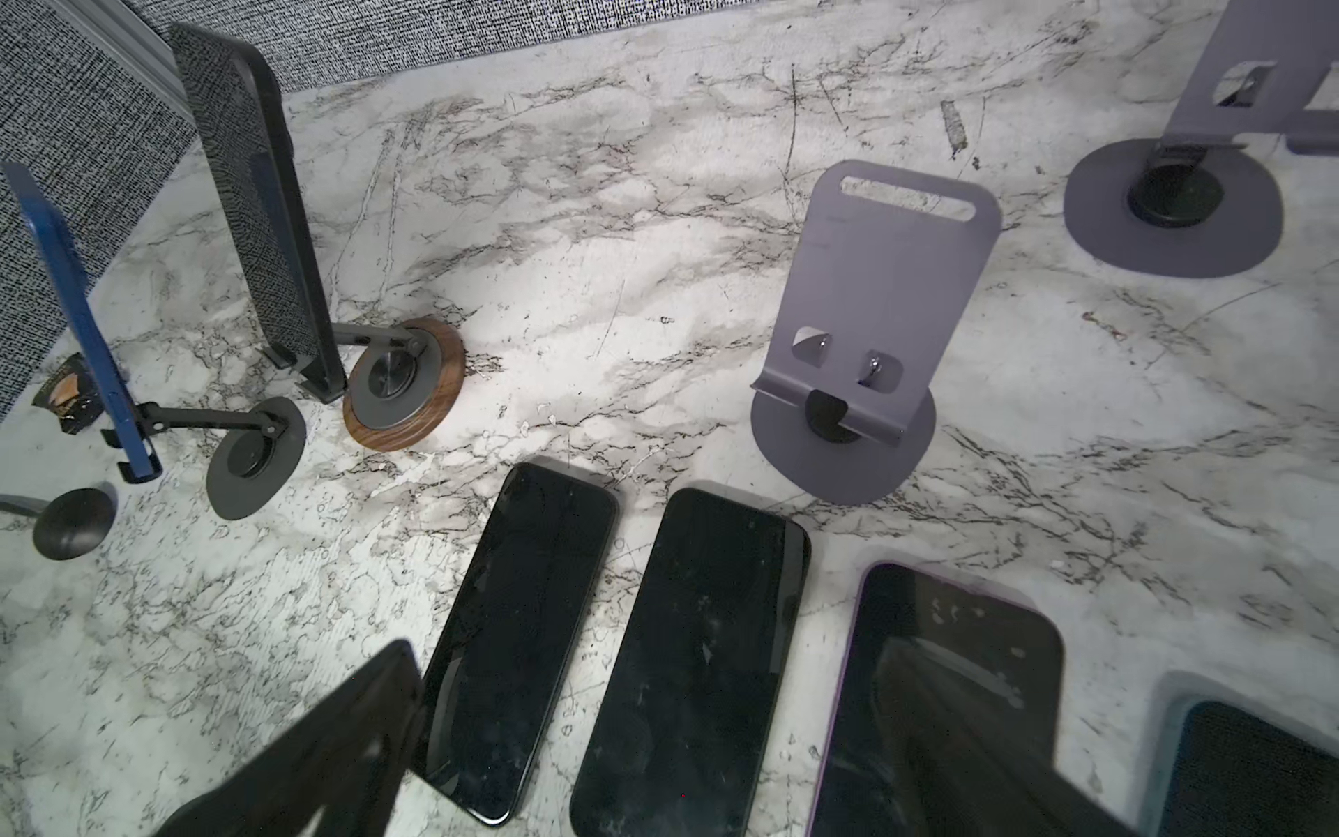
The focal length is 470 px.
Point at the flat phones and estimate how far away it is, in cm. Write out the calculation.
Pixel: (696, 653)
Opposite edges: (617, 657), (777, 696)
Apparent size = √((777 - 617)² + (696 - 657)²) = 165 px
Actual size ≈ 7.2 cm
Depth = focal length × actual size / apparent size = 470 × 7.2 / 165 = 20.5 cm
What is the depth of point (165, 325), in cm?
44.5
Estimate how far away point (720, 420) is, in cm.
25.9
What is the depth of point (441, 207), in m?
0.40
